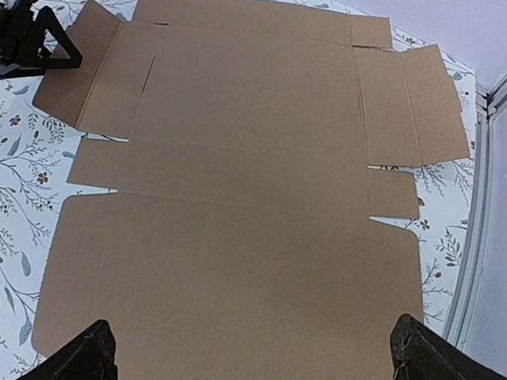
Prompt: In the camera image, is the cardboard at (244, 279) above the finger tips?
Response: yes

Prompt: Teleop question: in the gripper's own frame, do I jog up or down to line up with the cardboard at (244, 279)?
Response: down

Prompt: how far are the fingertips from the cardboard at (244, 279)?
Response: 18.6cm

